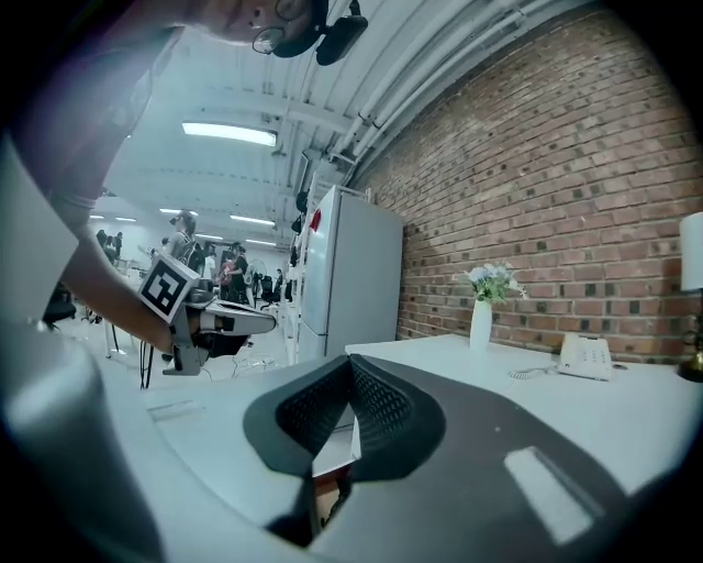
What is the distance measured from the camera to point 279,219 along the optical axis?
400.9 cm

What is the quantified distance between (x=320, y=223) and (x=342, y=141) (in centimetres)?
125.9

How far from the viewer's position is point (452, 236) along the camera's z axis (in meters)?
0.821

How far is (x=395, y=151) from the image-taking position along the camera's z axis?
4.376 feet

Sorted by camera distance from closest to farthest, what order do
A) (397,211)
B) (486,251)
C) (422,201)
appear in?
1. (486,251)
2. (422,201)
3. (397,211)

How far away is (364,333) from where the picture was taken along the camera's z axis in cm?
93.7

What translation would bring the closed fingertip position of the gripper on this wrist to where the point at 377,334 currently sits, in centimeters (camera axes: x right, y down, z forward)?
(15.7, 30.0, 87.5)

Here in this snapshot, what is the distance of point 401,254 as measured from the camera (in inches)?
43.07

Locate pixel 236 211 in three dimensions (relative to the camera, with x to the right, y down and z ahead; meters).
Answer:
(-3.071, -1.739, 3.710)

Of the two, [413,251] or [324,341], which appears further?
[413,251]

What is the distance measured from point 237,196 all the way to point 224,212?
1.001 m

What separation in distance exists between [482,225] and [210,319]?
98.7 centimetres

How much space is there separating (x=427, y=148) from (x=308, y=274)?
1271mm

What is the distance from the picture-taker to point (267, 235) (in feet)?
13.428

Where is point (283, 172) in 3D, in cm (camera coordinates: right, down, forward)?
(-118.2, -180.9, 245.8)

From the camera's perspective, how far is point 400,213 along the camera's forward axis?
1240 millimetres

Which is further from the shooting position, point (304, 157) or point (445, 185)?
point (304, 157)

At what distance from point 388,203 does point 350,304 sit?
3.279ft

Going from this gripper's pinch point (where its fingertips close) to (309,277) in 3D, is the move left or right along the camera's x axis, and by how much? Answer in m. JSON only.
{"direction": "left", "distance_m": 0.289}

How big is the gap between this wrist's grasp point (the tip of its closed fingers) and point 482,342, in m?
0.628

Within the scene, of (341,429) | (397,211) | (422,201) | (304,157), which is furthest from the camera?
(304,157)

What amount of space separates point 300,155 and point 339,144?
2.887ft

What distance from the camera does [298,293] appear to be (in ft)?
4.286

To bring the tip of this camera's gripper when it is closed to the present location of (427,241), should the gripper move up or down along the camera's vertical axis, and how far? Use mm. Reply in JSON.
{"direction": "up", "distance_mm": 278}

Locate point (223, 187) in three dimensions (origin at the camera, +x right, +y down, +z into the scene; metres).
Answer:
(-2.678, -1.863, 2.680)

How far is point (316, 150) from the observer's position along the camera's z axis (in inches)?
77.40
